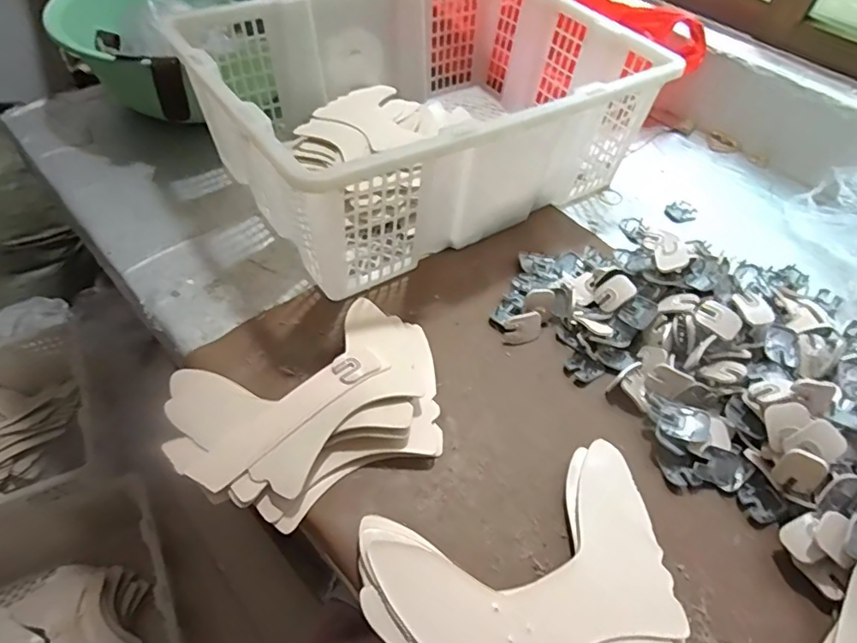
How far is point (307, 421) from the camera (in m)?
0.436
